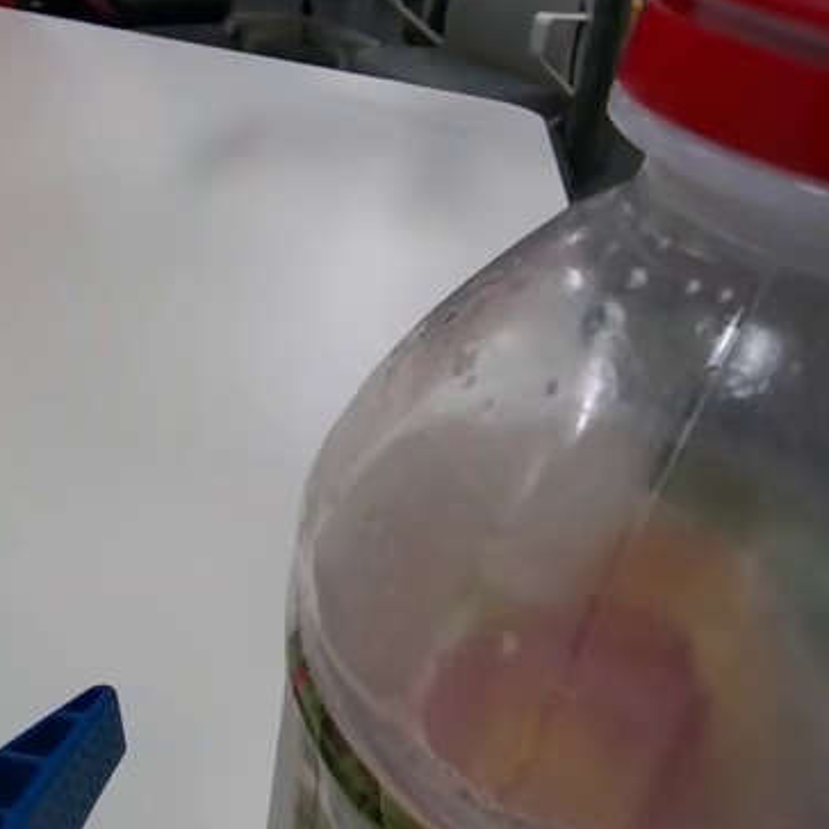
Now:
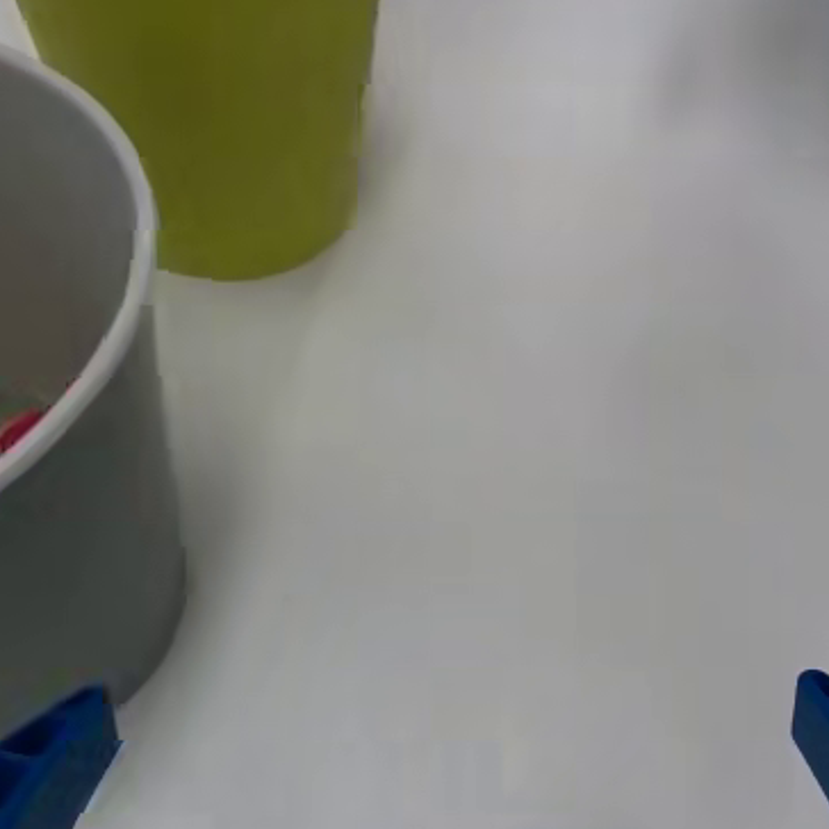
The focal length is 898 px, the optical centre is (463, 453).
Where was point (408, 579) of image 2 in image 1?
out of view
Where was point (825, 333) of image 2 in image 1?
[373, 362]
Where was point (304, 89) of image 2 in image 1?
out of view
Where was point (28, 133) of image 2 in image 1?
out of view
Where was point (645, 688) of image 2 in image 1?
out of view
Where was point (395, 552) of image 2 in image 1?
out of view
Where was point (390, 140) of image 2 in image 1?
out of view
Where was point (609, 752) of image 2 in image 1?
out of view
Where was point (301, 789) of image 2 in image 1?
out of view
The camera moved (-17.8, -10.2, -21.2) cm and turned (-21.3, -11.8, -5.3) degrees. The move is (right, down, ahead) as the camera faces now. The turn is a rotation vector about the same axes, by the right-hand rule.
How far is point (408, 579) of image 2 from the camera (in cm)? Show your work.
In image 1: out of view, so can't triangulate
Estimated depth ≈ 44.5 cm
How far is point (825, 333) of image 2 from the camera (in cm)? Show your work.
In image 1: (373, 362)
Lens distortion: small
Without the rotation = (373, 362) rotated by (21.3, 11.8, 5.3) degrees = (588, -8)
Disparity in y = -8 - 333 = -341 px
Pixels from centre = -8 - 453 = -461 px
Depth = (focal length · move down - pixels from centre · move ahead) / disparity = (898 · (-10.2) - (-461) · (-21.2)) / (-341) = (-9159.6 - 9773.2) / (-341) = -18932.8 / (-341) = 55.5 cm
